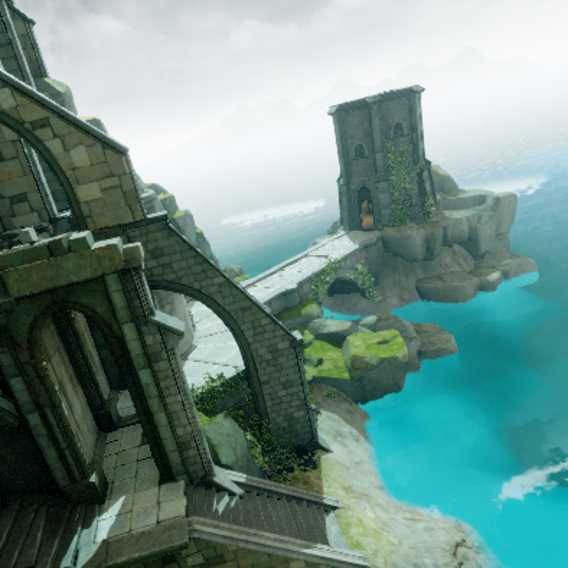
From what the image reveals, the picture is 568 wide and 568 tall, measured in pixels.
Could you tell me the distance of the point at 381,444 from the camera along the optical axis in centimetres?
2184

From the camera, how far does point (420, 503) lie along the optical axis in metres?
18.1

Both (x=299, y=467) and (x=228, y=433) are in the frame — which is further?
(x=299, y=467)

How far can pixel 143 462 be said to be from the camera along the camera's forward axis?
50.2 feet

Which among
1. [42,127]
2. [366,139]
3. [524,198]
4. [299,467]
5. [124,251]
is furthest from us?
[524,198]

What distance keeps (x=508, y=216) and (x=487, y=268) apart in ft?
18.2

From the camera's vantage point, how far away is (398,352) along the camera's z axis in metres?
23.6

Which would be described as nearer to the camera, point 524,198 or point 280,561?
point 280,561

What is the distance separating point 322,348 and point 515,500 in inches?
462

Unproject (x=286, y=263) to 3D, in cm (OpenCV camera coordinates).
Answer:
(3, -145, 3431)

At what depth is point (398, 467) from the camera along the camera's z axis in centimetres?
2035

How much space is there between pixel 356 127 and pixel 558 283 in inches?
1317

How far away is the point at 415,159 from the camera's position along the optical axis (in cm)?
3717

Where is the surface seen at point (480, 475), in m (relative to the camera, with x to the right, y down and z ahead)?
(8.56, 8.44, 20.47)

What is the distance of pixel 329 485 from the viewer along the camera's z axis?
17793mm

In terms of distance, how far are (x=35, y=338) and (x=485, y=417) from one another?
937 inches

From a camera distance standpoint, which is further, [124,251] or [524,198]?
[524,198]

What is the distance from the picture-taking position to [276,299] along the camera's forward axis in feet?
93.4

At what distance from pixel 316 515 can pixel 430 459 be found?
317 inches

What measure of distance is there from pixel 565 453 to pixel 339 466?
1637 cm

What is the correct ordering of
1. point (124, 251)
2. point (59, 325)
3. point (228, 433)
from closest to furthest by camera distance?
point (124, 251) → point (59, 325) → point (228, 433)

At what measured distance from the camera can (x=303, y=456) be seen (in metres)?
19.0

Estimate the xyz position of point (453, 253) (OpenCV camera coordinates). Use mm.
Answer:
(13235, -2320, 38027)
